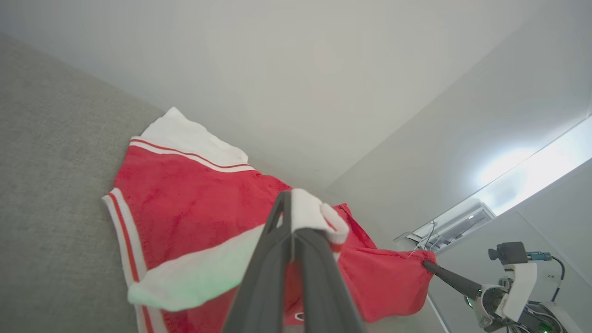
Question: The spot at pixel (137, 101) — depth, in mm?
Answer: The camera is separated from the spot at pixel (137, 101) by 282 mm.

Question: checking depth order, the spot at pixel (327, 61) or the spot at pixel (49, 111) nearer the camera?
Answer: Weighing the spot at pixel (327, 61) against the spot at pixel (49, 111) for camera distance, the nearer is the spot at pixel (49, 111).

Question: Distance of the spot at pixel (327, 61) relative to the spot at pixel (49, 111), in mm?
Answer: The 3D distance between the spot at pixel (49, 111) and the spot at pixel (327, 61) comes to 475 mm.

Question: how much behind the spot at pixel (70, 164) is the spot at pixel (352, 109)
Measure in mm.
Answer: The depth gap between the spot at pixel (70, 164) and the farther spot at pixel (352, 109) is 443 mm.

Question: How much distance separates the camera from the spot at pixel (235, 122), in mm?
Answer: Measured from the camera, the spot at pixel (235, 122) is 560 mm away.

